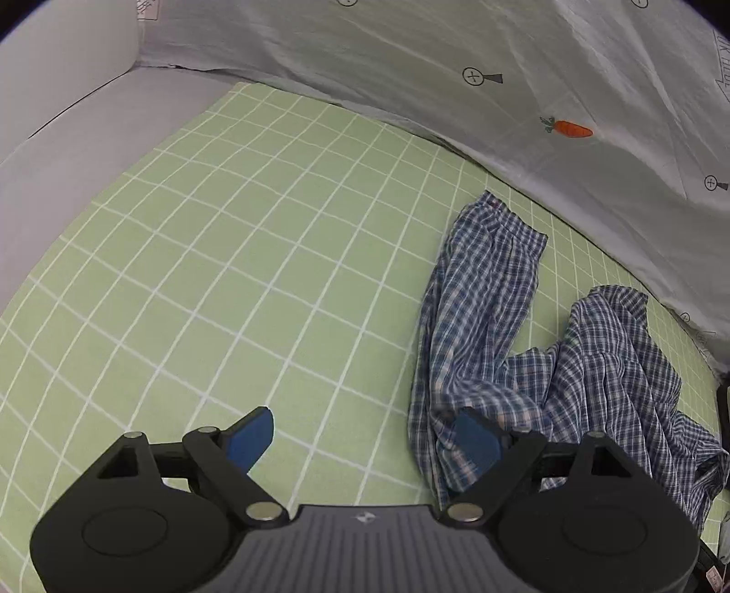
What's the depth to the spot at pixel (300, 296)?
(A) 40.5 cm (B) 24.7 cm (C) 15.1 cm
B
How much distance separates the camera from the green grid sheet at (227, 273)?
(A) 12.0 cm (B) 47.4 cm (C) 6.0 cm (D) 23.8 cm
D
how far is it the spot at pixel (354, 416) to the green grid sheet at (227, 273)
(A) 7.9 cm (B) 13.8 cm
B
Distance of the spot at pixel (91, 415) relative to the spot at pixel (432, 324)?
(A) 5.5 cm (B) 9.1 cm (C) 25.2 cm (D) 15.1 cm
C
